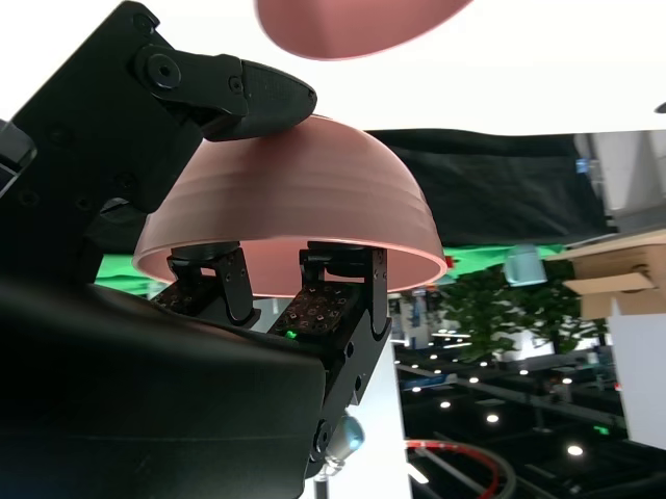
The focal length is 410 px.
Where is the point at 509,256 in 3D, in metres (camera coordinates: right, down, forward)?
(0.415, 0.009, 0.979)

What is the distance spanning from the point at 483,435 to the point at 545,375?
95.1cm

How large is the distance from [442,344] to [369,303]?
15.705ft

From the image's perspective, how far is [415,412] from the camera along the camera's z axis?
4.80 meters

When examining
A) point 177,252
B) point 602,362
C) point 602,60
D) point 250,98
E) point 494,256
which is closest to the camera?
point 250,98

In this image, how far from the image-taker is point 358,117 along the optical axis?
1.695 ft

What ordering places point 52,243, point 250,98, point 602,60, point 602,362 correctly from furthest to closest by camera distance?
point 602,362 → point 602,60 → point 250,98 → point 52,243

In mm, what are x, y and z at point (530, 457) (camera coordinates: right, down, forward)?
(1936, 2053, 4045)

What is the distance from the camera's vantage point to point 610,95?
1.554 feet

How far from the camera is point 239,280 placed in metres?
0.14

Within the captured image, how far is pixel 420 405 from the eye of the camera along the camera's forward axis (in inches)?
187.57

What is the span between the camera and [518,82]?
448mm

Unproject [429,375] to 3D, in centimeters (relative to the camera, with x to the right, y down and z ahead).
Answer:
(107.8, 142.8, 473.2)

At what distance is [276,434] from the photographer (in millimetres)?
78

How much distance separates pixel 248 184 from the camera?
0.12m

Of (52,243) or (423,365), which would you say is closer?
(52,243)

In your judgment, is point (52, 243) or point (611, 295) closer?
point (52, 243)

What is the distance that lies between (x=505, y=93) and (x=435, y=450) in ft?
15.32

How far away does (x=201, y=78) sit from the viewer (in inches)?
3.43

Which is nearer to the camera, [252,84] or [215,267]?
[252,84]

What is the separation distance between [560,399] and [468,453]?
1.05m

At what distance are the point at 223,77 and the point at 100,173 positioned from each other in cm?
3.6

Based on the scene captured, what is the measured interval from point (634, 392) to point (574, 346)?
5.448 ft
